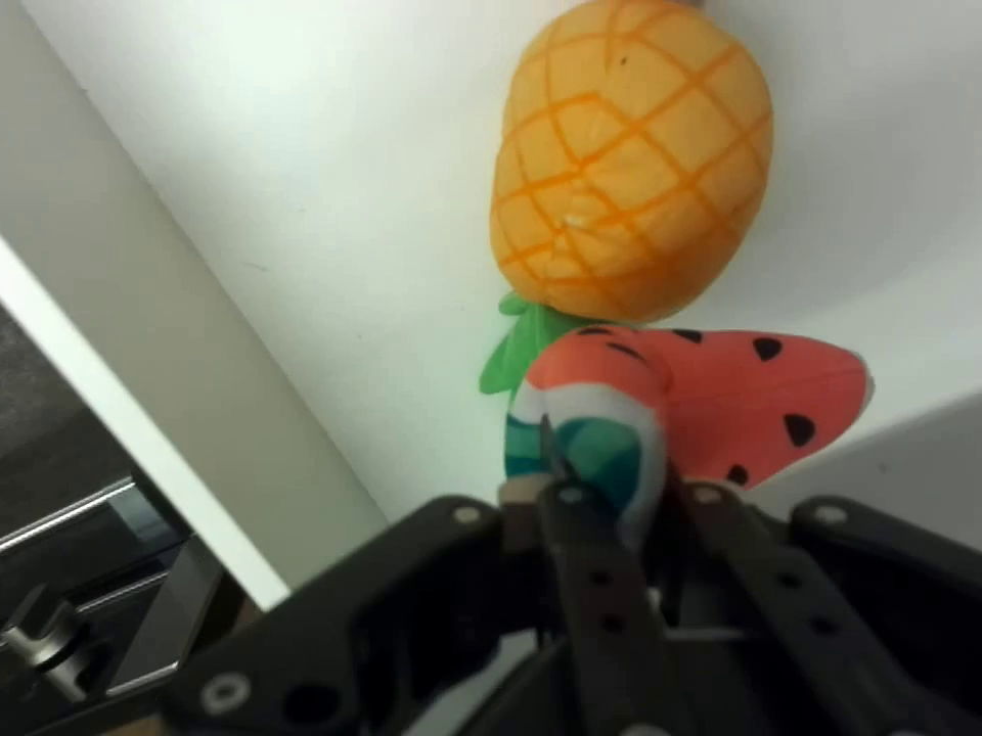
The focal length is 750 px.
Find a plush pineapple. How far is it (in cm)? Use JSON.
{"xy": [634, 165], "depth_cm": 20.7}
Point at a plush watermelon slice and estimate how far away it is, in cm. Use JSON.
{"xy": [767, 400], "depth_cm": 16.8}
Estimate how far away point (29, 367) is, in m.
1.161
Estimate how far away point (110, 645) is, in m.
0.445
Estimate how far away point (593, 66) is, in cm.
21.0
